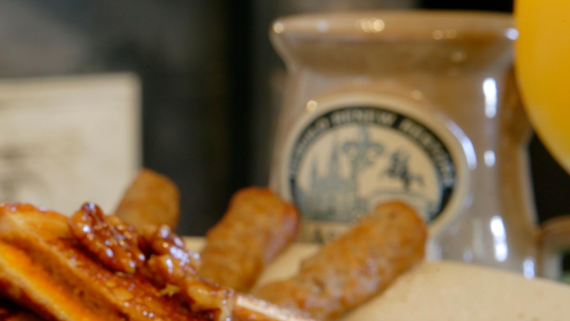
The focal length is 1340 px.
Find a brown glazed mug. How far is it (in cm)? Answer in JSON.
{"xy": [416, 132], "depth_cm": 41.2}
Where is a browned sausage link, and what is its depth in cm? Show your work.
Pixel: (354, 265)
Edges: (281, 305), (423, 222)
Size in pixels = sqrt((423 - 281)^2 + (305 - 222)^2) = 164 px
Physical size: about 4.7 cm
Distance from the camera = focal length * physical size / size in pixels = 1340 * 4.7 / 164 = 38.4 cm
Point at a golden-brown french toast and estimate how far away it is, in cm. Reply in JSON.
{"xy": [148, 311], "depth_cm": 31.6}
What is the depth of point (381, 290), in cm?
38.7
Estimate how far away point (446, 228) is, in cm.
41.2
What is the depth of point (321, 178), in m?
0.432
